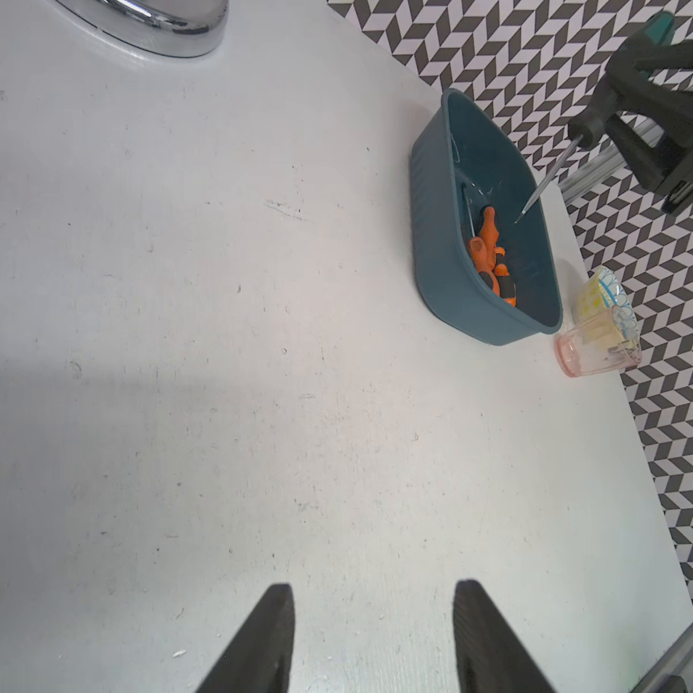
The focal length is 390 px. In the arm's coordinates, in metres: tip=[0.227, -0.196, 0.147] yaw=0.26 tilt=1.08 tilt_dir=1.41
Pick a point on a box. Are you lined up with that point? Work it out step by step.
Box: pixel (447, 269)
Going straight down, the gripper lands at: (184, 576)
Gap right in the picture ≈ 0.161 m
Gap up in the picture ≈ 0.217 m
Picture right, in the arm's axes = (cos(yaw), sin(yaw)) = (cos(0.26), sin(0.26)) = (0.966, 0.257)
Picture up, in the arm's axes = (-sin(yaw), cos(yaw)) = (-0.257, 0.966)
Move = gap right × picture right + gap up × picture up = 0.161 × (0.966, 0.257) + 0.217 × (-0.257, 0.966) = (0.100, 0.251) m
Target = tip + move = (0.227, -0.196) + (0.100, 0.251) = (0.327, 0.055) m
Distance to move = √(0.100² + 0.251²) = 0.270 m
Lined up (within 0.02 m)? 0.270 ≥ 0.02, so no
